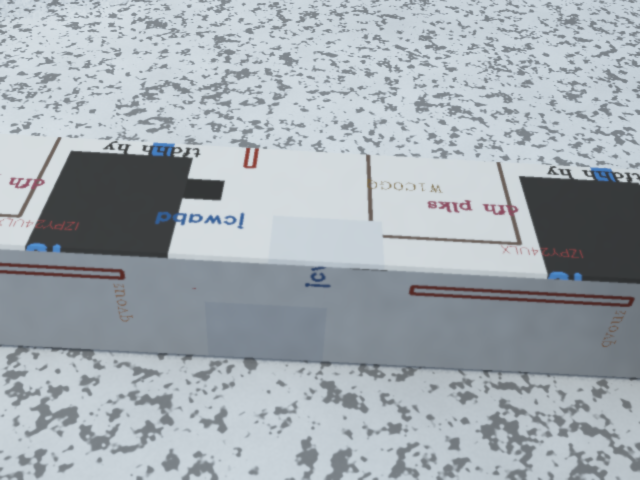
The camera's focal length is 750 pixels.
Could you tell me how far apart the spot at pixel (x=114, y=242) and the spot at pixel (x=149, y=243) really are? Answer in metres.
Roughly 0.008 m in a straight line.
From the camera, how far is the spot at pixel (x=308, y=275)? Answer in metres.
0.171 m or so.
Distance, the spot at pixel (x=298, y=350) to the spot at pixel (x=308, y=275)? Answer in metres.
Somewhere around 0.026 m.
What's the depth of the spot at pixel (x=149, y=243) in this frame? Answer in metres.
The depth is 0.171 m.
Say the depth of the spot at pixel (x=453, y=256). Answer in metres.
0.173 m or so.
